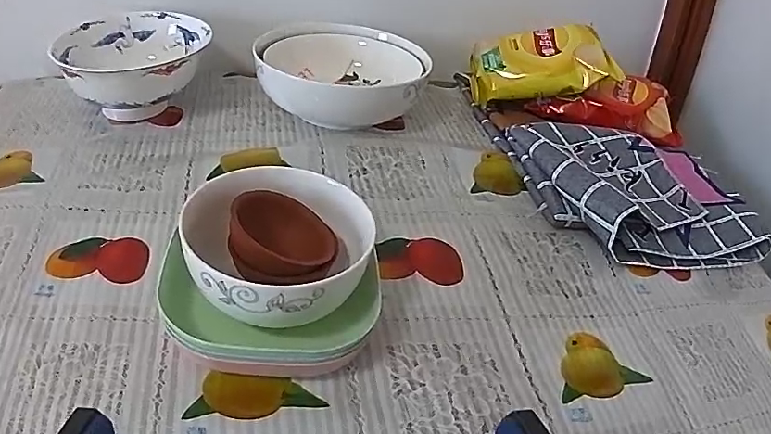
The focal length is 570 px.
Q1. Is the white ceramic bowl @ 259,305 narrow enough to fit between fingers with a 200 mm opening?
[A] Yes [B] No
A1. A

Q2. Should the large white bowl @ 311,49 go down or up in the frame in order to reach the green plate @ 187,313?
[A] up [B] down
A2. B

Q3. Which is it for the grey checked cloth @ 604,184 to reach the large white bowl @ 311,49: farther from the camera, or closer to it?
[A] closer [B] farther
A3. B

Q4. Please say whether the grey checked cloth @ 604,184 appears left or right of the white ceramic bowl @ 259,305 in the photo.
[A] right [B] left
A4. A

